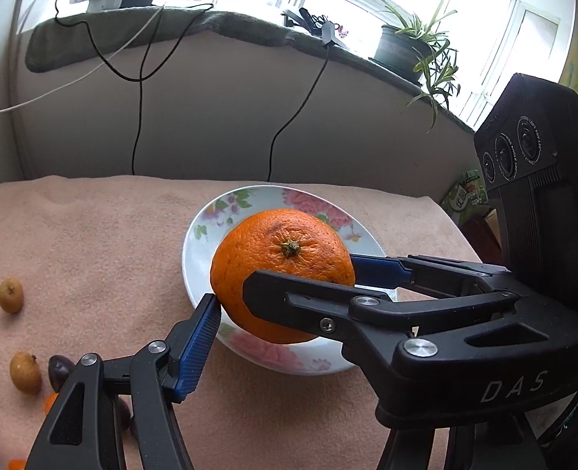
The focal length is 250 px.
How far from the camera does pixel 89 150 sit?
290 mm

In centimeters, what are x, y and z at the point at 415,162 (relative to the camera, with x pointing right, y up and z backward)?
(33.8, 19.1, -58.3)

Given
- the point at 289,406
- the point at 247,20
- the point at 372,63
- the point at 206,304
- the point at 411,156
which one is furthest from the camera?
the point at 411,156

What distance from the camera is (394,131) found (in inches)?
19.03

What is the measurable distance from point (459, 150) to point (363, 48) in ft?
2.449

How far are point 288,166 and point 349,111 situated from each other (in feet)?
0.515

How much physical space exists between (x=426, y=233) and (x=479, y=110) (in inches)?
79.90

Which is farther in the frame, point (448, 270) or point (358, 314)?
point (448, 270)

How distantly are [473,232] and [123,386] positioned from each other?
95.2 centimetres

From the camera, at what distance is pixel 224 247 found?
11.2 cm

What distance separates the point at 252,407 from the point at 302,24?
2.407ft

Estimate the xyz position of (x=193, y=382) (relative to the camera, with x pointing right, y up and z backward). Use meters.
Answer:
(-0.034, -0.052, -0.072)

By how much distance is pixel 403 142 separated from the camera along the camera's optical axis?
20.28 inches

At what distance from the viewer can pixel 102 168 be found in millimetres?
321

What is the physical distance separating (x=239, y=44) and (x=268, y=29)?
1.91 inches

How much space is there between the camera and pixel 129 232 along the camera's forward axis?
0.186 m

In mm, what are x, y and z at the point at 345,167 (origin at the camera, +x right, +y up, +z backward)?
(123, 145, -515)

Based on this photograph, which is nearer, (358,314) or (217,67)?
(358,314)

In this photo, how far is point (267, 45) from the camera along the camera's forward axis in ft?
0.935

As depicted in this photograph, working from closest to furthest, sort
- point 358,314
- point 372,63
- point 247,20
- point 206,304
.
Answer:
point 358,314 < point 206,304 < point 247,20 < point 372,63

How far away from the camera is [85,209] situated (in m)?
0.181

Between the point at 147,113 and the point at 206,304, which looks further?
the point at 147,113

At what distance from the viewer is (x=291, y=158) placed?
1.471ft
